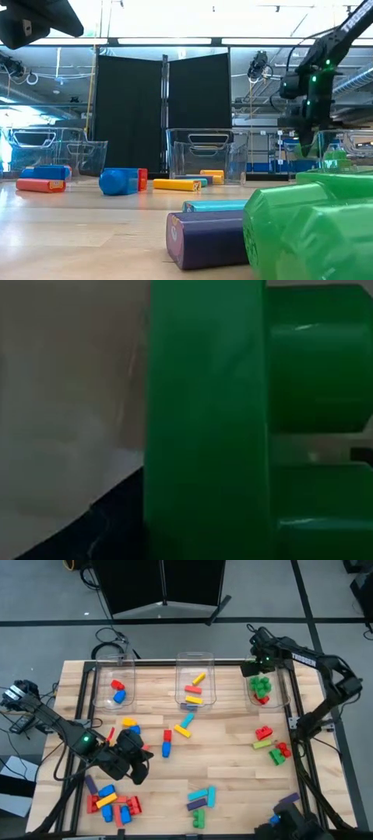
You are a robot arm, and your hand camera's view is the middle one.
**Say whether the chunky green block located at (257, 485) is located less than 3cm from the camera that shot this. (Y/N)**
N.

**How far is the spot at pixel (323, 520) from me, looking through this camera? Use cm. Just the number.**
7.4

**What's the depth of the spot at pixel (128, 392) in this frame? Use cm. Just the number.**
17.1

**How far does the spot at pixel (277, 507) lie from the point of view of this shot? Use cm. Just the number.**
7.7

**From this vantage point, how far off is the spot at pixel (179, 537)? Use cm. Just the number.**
7.4

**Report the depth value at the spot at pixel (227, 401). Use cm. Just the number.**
7.6

